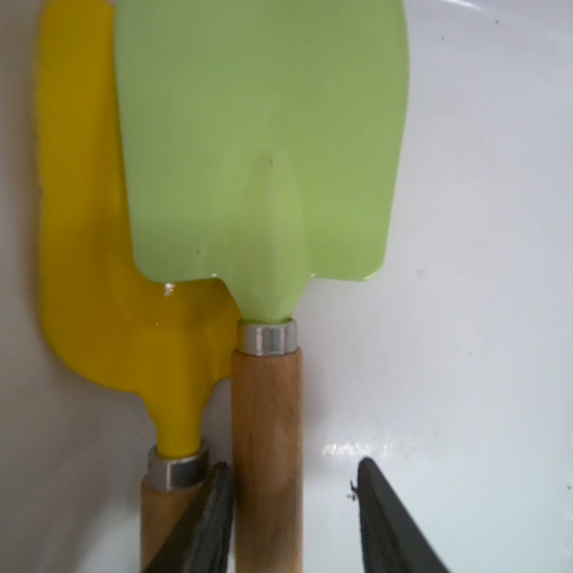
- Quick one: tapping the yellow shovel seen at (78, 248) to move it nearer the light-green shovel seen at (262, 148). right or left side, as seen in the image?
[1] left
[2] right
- [1]
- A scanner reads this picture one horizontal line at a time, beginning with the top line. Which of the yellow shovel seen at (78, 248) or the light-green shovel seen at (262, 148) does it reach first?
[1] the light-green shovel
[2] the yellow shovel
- [1]
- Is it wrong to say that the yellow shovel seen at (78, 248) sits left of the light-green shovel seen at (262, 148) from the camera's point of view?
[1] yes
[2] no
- [2]
